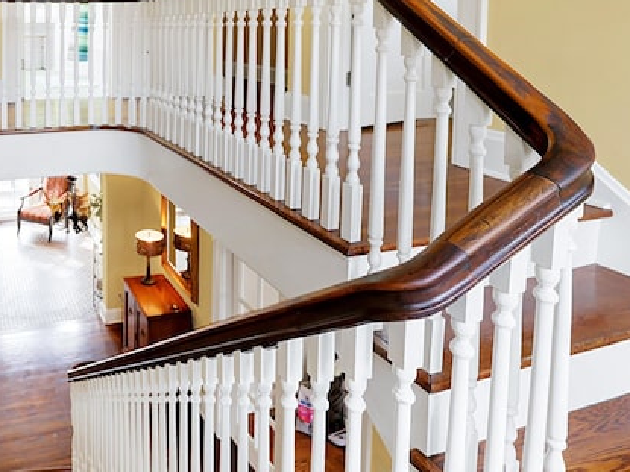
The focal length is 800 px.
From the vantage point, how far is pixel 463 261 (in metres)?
1.11

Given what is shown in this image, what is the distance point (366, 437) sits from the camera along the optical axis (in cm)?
217

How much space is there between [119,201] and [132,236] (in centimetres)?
44

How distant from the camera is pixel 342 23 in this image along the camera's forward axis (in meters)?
2.24

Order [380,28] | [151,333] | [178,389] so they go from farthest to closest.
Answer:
1. [151,333]
2. [178,389]
3. [380,28]

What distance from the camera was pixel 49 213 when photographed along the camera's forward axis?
12372mm

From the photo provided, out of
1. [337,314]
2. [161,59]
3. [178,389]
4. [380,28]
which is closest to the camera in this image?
[337,314]

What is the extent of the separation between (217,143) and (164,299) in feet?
14.0

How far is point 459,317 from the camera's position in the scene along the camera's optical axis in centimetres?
117

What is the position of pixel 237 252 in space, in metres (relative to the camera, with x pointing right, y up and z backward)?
(-0.31, -0.07, -3.21)

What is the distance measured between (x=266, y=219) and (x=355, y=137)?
2.46 feet

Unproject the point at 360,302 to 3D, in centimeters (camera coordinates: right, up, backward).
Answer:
(7, -10, -119)

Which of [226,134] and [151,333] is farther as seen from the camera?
[151,333]

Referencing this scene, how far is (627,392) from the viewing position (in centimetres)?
222

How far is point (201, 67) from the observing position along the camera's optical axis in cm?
363

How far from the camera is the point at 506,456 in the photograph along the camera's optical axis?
4.73 feet

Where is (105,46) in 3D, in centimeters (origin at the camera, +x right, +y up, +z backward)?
(-130, 118, -493)

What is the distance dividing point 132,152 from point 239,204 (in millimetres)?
2114

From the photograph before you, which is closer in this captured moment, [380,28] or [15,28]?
[380,28]

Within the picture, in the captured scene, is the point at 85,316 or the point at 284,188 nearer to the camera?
the point at 284,188

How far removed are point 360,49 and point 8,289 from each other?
890 cm

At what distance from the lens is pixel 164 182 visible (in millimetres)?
4536

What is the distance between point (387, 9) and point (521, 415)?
1.00 metres
